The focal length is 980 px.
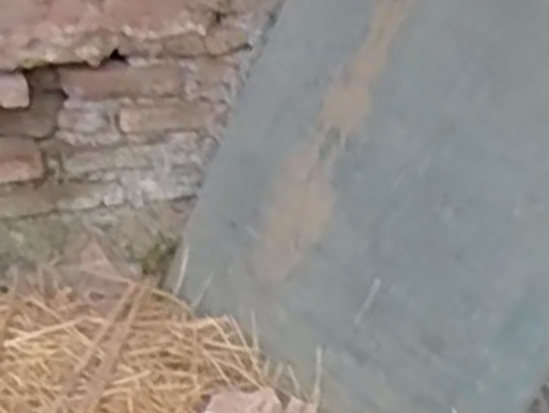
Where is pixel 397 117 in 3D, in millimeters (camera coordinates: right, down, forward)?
(163, -118, 1309)

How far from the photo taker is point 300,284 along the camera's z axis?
4.618 feet

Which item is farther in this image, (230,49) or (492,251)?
(230,49)

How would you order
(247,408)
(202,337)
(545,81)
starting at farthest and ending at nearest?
(202,337) > (247,408) > (545,81)

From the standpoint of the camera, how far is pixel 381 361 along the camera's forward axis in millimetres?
1271

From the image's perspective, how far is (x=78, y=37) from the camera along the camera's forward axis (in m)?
1.505

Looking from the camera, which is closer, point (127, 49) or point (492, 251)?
point (492, 251)

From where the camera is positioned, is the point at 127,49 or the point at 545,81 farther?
the point at 127,49

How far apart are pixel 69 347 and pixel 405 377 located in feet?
1.620

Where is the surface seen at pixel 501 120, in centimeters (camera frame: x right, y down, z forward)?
(27.1, -10.3, 117.2)

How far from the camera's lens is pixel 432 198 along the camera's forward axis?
1237 mm

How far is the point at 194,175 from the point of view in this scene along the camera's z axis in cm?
168.1

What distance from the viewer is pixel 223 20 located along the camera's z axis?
1.559 m

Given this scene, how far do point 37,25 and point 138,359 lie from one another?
52.1cm

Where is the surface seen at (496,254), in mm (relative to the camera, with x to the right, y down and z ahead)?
(260, 56, 1153)

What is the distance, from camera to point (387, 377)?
49.60 inches

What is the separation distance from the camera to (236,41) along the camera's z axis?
1589 mm

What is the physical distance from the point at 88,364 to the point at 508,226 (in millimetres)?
620

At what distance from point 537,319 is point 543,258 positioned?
6.9 cm

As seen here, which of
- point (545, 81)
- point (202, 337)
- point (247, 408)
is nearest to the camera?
point (545, 81)

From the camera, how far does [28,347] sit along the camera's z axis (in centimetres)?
140.8

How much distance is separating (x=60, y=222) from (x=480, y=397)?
0.765 meters

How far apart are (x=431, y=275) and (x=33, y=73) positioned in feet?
2.386
